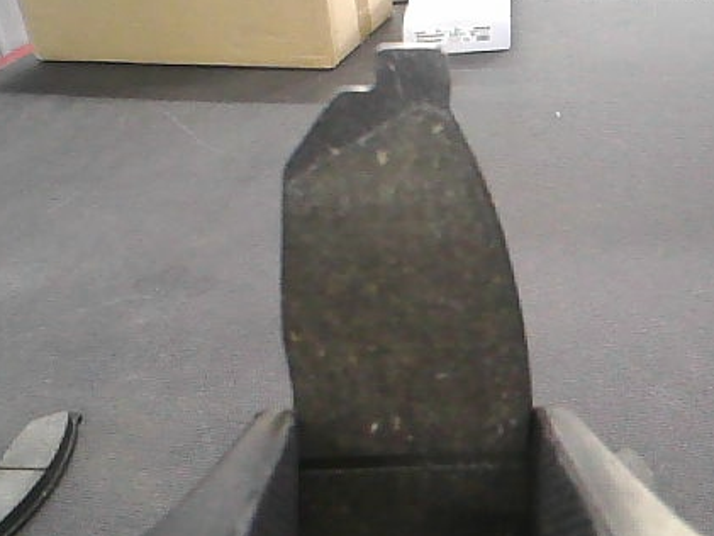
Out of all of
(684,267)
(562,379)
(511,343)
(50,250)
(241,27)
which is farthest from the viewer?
(241,27)

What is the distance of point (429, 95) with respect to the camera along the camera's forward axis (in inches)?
5.05

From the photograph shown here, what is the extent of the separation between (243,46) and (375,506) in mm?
1048

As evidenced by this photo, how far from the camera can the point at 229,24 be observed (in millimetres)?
1098

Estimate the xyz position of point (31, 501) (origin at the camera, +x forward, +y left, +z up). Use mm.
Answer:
(486, 181, -131)

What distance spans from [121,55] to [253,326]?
713 millimetres

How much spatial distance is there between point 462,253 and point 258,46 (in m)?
1.030

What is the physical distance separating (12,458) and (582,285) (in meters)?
0.392

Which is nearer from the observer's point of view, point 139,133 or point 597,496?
point 597,496

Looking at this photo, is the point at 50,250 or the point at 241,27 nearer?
the point at 50,250

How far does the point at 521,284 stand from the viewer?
0.616 m

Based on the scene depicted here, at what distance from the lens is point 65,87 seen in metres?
1.144

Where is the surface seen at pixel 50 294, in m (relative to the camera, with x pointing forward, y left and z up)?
(0.687, 0.243, -0.021)

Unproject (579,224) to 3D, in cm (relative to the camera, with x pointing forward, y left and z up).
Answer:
(68.3, -18.4, 3.6)

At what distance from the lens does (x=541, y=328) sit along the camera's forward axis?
1.869 feet

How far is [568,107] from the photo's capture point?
89.7 centimetres

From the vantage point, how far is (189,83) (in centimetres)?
110.3

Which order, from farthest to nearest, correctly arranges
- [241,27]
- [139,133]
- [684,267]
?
[241,27], [139,133], [684,267]

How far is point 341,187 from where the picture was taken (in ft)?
0.415

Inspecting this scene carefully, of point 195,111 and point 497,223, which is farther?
point 195,111

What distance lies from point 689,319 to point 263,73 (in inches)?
27.83

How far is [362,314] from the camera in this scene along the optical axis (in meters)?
0.127
